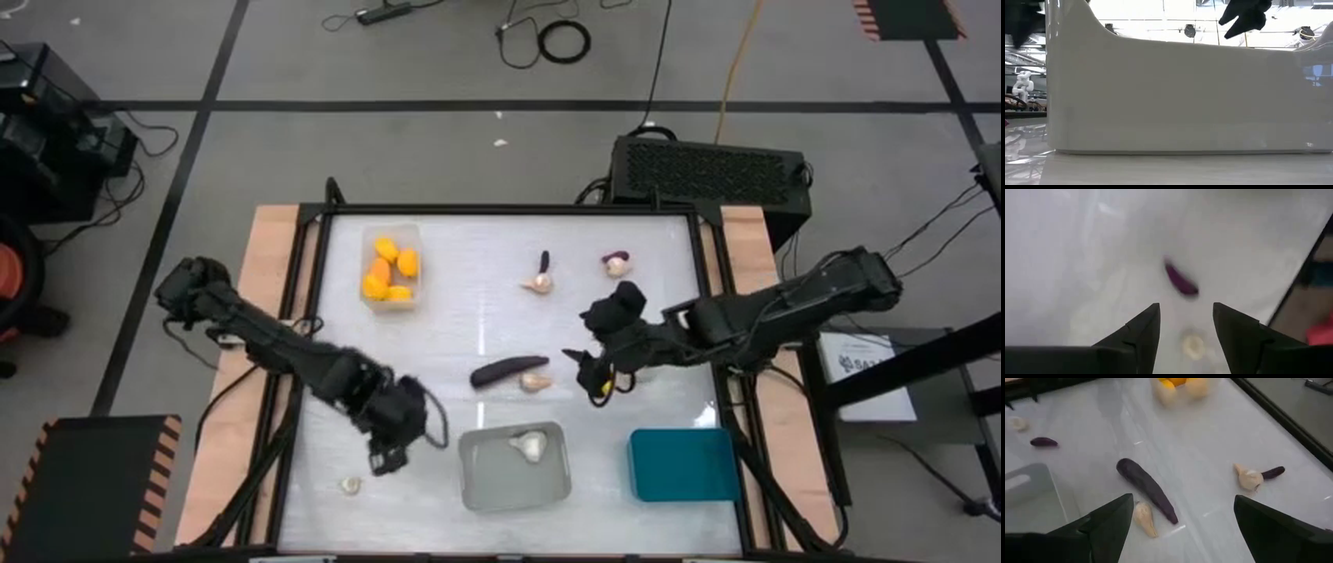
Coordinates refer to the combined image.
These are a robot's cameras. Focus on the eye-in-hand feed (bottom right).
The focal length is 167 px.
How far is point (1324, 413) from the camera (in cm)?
161.2
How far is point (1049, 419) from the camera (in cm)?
44.1
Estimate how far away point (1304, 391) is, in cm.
177.6
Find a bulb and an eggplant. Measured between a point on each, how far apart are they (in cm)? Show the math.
Bulb: pixel (1144, 518), depth: about 28.3 cm
Eggplant: pixel (1146, 488), depth: about 31.0 cm
Gap in the image plane: about 4.8 cm
Depth gap = 31.0 - 28.3 = 2.7 cm
Total distance = sqrt(gap in the image plane^2 + depth gap^2) = sqrt(4.8^2 + 2.7^2) = 5.5 cm
